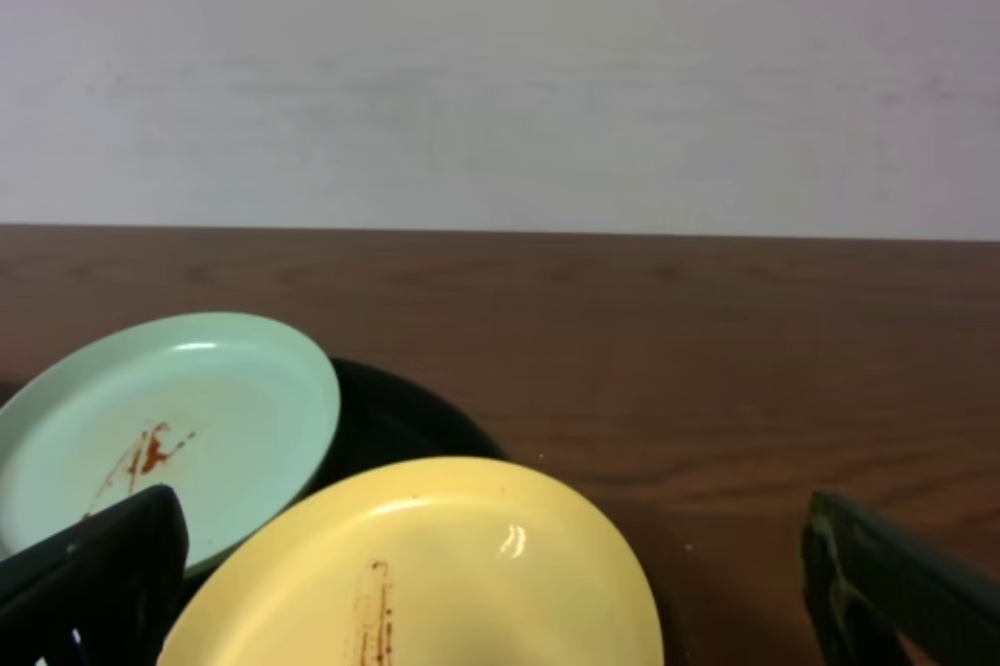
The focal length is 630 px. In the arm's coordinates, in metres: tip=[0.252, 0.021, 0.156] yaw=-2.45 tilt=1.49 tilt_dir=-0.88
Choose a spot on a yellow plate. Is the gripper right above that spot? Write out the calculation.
Yellow plate: pixel (450, 570)
Going straight down, the gripper lands: below the image
Error right in the image ≈ -0.025 m
Error up in the image ≈ 0.116 m
Image right, in the arm's axes = (cos(yaw), sin(yaw)) = (cos(-2.45), sin(-2.45)) = (-0.770, -0.638)
Image up, in the arm's axes = (-sin(yaw), cos(yaw)) = (0.638, -0.770)
Move = error right * image right + error up * image up = -0.025 * (-0.770, -0.638) + 0.116 * (0.638, -0.770) = (0.093, -0.073) m
New position = tip + move = (0.252, 0.021) + (0.093, -0.073) = (0.345, -0.052) m
Distance to move = sqrt(0.093^2 + (-0.073)^2) = 0.118 m
Lined up (within 0.02 m)? 0.118 >= 0.02, so no
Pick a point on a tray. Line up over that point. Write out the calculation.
Tray: pixel (404, 407)
Going straight down, the gripper lands: below the image
Error right in the image ≈ -0.059 m
Error up in the image ≈ 0.235 m
Image right, in the arm's axes = (cos(yaw), sin(yaw)) = (cos(-2.45), sin(-2.45)) = (-0.770, -0.638)
Image up, in the arm's axes = (-sin(yaw), cos(yaw)) = (0.638, -0.770)
Move = error right * image right + error up * image up = -0.059 * (-0.770, -0.638) + 0.235 * (0.638, -0.770) = (0.195, -0.143) m
New position = tip + move = (0.252, 0.021) + (0.195, -0.143) = (0.447, -0.122) m
Distance to move = sqrt(0.195^2 + (-0.143)^2) = 0.242 m
Lined up to begin with (within 0.02 m)? 0.242 >= 0.02, so no
